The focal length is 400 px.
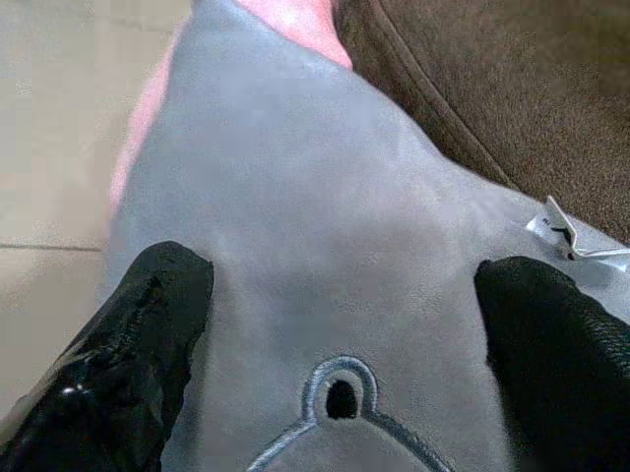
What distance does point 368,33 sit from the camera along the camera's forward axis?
21.6cm

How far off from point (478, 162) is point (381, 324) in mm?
103

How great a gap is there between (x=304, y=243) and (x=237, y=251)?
19mm

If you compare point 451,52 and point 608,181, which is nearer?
point 608,181

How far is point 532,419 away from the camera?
0.254 feet

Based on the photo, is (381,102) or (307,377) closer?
(307,377)

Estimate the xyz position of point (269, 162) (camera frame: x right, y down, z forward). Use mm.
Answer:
(-14, -21, 119)

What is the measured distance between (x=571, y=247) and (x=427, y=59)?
12.0cm

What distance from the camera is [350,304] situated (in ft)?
0.31

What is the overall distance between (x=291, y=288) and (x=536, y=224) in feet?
0.23

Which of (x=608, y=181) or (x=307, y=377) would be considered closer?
(x=307, y=377)

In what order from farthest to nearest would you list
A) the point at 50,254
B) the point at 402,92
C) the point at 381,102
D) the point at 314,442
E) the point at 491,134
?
1. the point at 50,254
2. the point at 402,92
3. the point at 491,134
4. the point at 381,102
5. the point at 314,442

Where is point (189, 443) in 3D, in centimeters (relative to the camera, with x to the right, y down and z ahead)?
(-2.8, 4.6, 8.6)

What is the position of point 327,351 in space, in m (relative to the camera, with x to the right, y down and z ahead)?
(0.002, 0.026, 0.089)

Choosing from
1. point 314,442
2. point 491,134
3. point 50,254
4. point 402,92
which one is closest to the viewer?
point 314,442

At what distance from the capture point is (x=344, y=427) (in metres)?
0.08

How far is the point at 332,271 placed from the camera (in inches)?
3.85

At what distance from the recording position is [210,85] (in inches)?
5.64

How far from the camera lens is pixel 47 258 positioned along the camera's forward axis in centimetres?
46.2

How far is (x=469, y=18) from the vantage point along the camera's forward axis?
0.614 feet

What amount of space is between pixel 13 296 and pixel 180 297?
18.14 inches

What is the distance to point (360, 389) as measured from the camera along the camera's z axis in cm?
8.4
